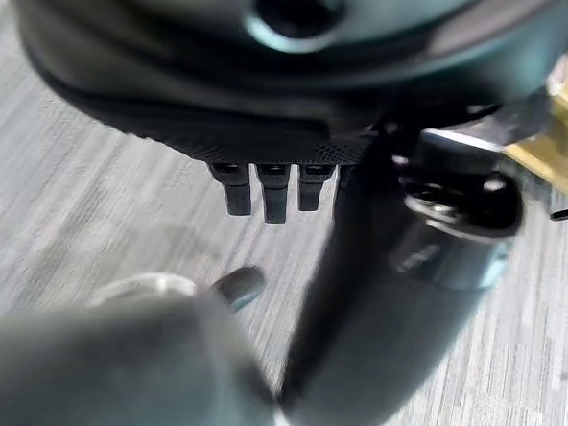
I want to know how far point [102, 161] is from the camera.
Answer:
56.0 centimetres
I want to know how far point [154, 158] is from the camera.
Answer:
58.2 centimetres
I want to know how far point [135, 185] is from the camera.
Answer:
56.6 centimetres
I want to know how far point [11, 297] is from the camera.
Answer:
49.3 centimetres
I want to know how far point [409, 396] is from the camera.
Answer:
6.4 centimetres
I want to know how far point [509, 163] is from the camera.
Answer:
86.6 centimetres
